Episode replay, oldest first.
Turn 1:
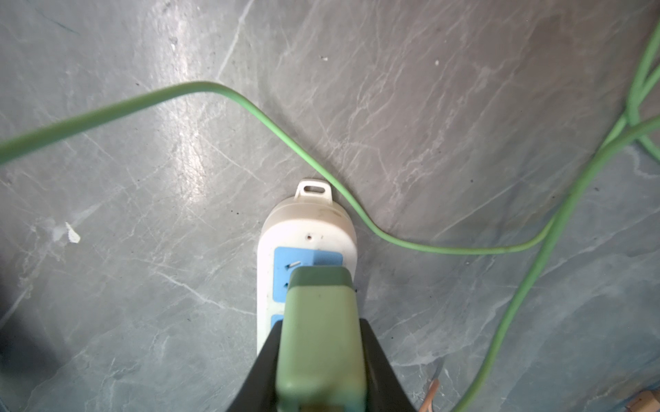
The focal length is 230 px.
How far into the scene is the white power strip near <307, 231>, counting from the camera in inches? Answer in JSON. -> {"answer_in": 4.3}
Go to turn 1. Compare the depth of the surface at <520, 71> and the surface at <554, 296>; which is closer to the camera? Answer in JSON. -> {"answer": "surface at <520, 71>"}
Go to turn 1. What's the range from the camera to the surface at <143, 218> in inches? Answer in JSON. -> {"answer_in": 5.5}
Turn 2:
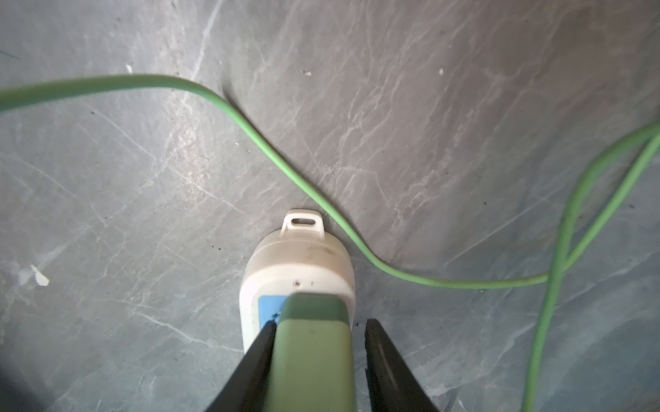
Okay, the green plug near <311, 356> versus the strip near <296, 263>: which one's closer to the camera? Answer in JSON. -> {"answer": "green plug"}
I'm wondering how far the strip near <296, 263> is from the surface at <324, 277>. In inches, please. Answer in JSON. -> {"answer_in": 0.5}
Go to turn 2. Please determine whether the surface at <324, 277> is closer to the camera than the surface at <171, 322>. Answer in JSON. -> {"answer": true}
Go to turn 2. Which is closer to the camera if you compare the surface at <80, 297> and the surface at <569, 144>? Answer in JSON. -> {"answer": "surface at <569, 144>"}
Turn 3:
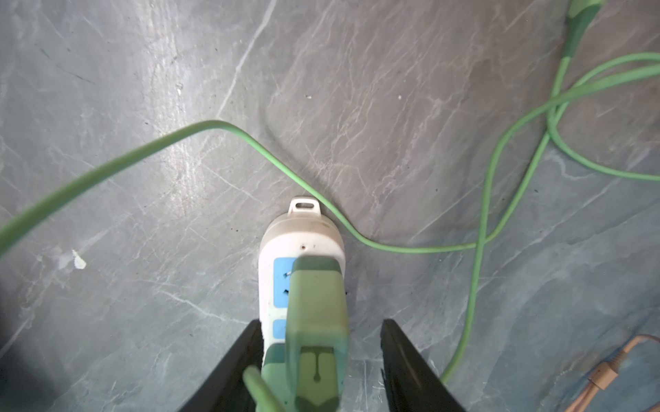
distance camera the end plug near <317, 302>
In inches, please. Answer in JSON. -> {"answer_in": 4.1}
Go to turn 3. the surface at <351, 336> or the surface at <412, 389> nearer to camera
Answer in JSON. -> {"answer": "surface at <412, 389>"}
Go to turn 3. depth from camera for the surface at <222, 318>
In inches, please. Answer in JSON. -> {"answer_in": 7.0}
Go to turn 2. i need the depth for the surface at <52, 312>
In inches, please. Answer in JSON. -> {"answer_in": 5.5}
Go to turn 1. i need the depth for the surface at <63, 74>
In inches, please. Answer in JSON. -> {"answer_in": 4.4}
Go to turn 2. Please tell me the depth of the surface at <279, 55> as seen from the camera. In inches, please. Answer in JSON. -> {"answer_in": 3.5}
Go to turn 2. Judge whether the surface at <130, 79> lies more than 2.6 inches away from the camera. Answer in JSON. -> {"answer": true}
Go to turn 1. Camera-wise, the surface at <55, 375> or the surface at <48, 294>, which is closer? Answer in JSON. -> {"answer": "surface at <48, 294>"}
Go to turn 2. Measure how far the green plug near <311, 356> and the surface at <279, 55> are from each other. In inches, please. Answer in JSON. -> {"answer_in": 4.0}
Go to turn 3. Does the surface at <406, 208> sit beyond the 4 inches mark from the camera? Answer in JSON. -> {"answer": true}
